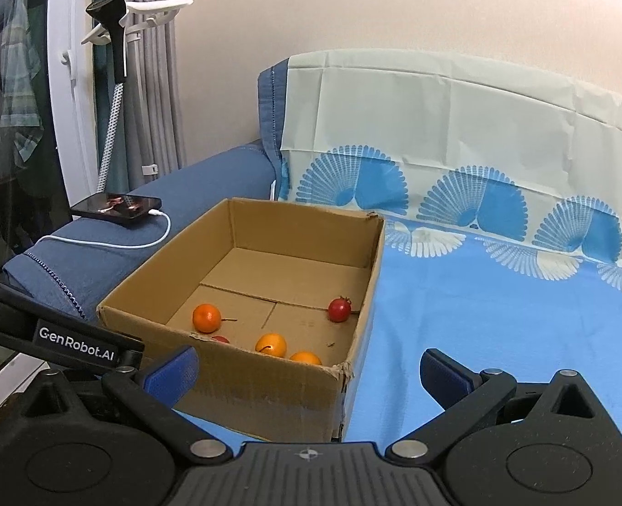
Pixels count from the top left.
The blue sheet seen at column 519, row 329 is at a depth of 47.0 centimeters.
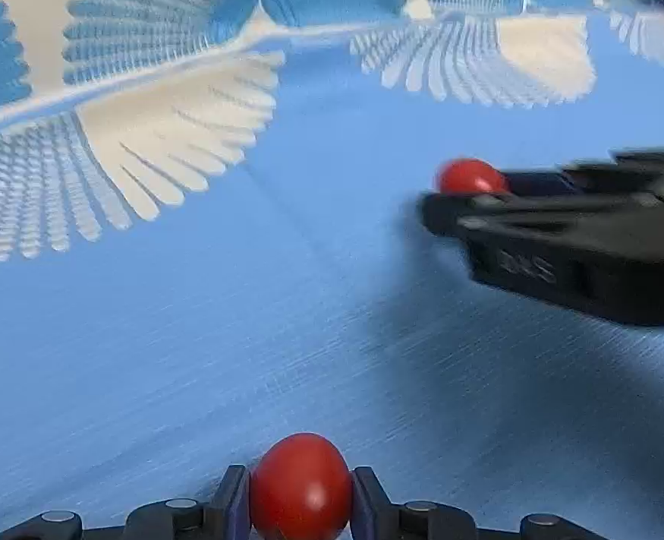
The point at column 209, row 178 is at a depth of 26.7 centimeters.
